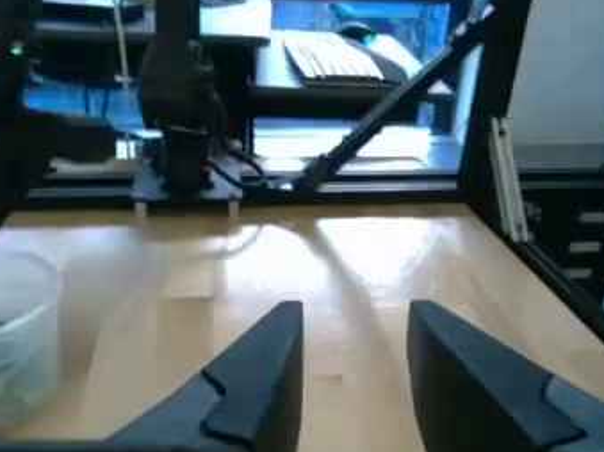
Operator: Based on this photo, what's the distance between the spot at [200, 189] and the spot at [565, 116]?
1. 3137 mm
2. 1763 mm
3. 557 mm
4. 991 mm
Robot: 1
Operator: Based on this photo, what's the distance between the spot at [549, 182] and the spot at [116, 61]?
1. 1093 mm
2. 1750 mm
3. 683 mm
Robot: 3
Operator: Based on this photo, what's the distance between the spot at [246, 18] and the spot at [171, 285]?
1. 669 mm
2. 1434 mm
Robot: 1
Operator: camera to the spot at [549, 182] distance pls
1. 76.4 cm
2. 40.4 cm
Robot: 1
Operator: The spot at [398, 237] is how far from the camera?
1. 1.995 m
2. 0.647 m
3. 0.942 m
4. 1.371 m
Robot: 2
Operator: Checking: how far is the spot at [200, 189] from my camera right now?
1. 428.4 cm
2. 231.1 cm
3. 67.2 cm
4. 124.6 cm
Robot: 3
